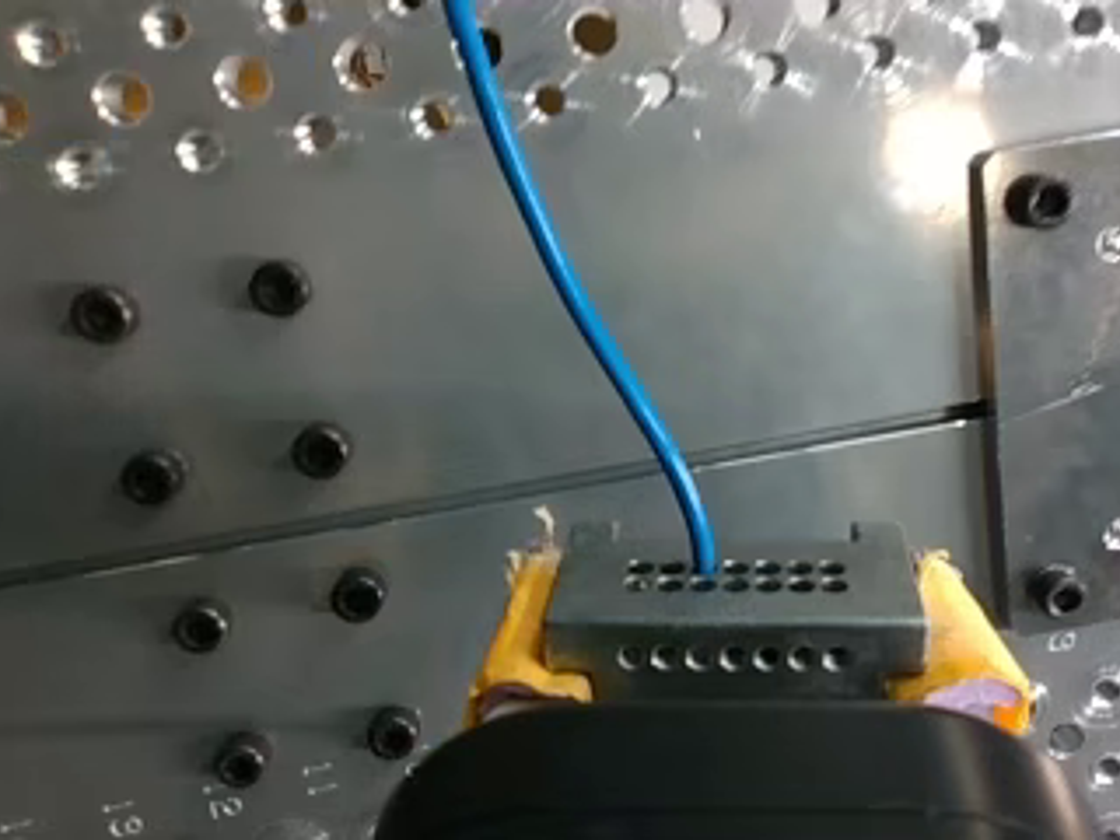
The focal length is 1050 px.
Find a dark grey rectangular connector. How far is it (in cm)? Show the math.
Location: (789, 628)
Edge pixels: (551, 612), (922, 612)
Size in pixels = 922 - 551 = 371 px
Real size ≈ 3.9 cm
Depth = focal length * real size / size in pixels = 1050 * 3.9 / 371 = 11.0 cm
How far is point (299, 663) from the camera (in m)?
0.211
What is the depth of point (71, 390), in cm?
19.0
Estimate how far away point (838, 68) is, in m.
0.192
